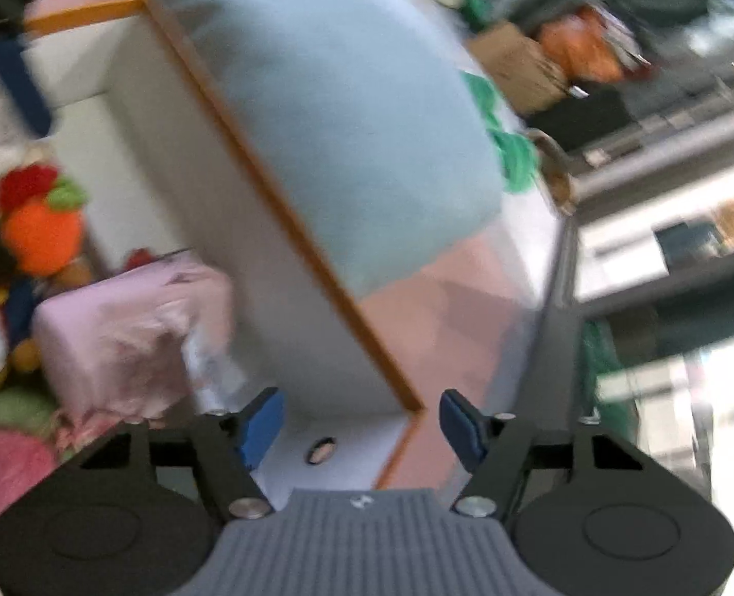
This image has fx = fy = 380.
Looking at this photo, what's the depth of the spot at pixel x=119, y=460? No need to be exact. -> The camera is 7 cm from the spot at pixel x=119, y=460.
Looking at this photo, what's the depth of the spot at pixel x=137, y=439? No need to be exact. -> The camera is 7 cm from the spot at pixel x=137, y=439.
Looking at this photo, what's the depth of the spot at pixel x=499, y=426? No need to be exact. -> The camera is 9 cm from the spot at pixel x=499, y=426.
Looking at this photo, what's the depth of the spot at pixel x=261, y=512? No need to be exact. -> The camera is 5 cm from the spot at pixel x=261, y=512.
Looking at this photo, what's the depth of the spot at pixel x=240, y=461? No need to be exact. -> The camera is 7 cm from the spot at pixel x=240, y=461.
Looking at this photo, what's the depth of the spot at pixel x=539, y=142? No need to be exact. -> The camera is 109 cm from the spot at pixel x=539, y=142.
